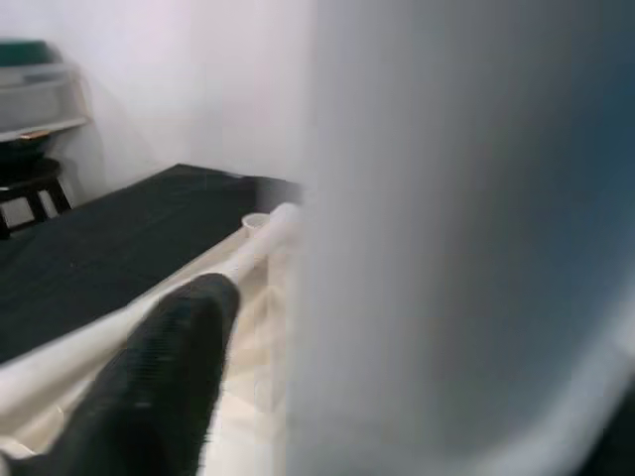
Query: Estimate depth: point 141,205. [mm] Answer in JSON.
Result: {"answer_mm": 817}
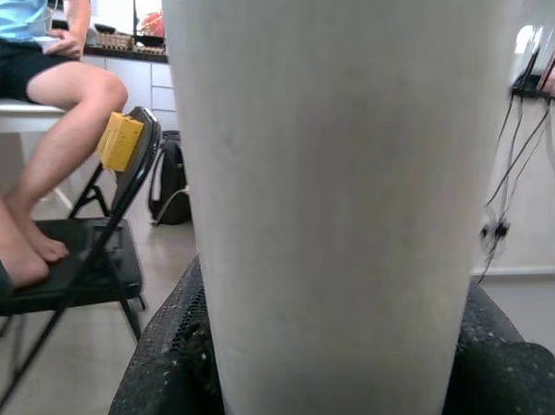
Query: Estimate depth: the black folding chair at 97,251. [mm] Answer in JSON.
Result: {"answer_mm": 819}
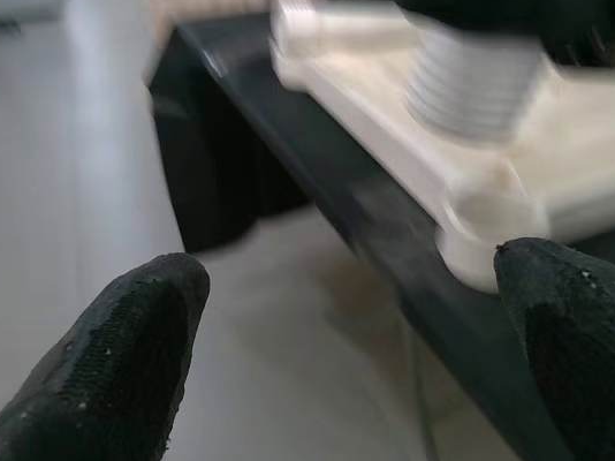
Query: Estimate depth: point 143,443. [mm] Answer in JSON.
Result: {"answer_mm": 72}
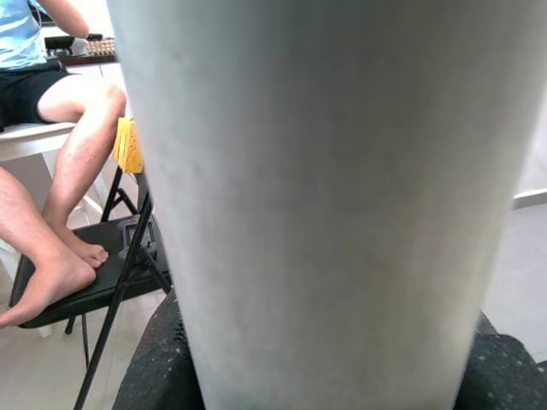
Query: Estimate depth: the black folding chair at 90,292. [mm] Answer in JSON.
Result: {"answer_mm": 770}
